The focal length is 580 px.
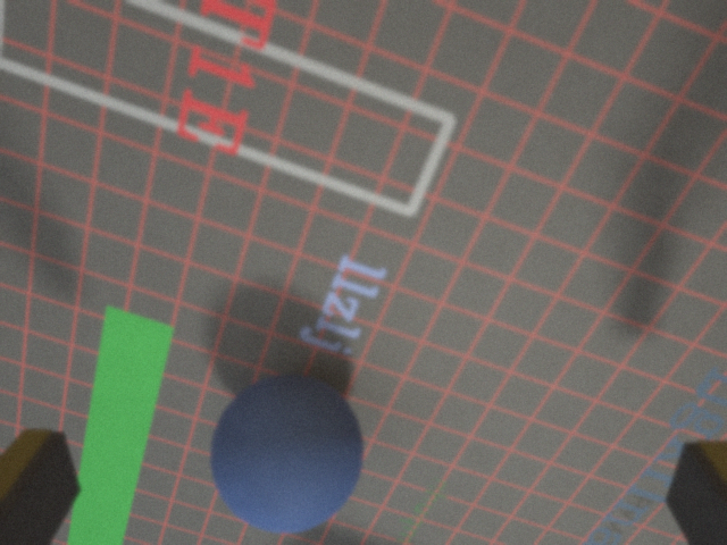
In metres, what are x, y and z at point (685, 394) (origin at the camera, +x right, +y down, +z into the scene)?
(0.057, 0.022, 0.104)

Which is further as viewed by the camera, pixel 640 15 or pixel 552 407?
pixel 552 407

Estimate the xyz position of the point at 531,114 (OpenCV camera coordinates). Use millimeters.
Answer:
(24, -22, 83)

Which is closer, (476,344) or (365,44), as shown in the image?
(365,44)

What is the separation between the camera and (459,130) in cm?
8.4

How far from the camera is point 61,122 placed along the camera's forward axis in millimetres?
88

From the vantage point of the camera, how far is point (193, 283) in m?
0.10

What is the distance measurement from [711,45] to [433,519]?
0.10 meters

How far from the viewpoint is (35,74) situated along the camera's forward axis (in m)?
0.09

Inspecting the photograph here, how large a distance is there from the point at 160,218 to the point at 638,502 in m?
0.11

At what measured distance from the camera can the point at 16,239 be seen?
0.10 m

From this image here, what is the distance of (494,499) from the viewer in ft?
0.39

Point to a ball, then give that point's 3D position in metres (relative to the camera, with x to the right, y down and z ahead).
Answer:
(286, 453), at (-0.011, 0.027, 0.087)

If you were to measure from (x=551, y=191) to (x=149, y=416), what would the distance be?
3.38 inches

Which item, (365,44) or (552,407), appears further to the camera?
(552,407)

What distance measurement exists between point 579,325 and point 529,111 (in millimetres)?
38

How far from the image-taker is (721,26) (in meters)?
0.08

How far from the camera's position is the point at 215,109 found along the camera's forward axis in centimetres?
8.5
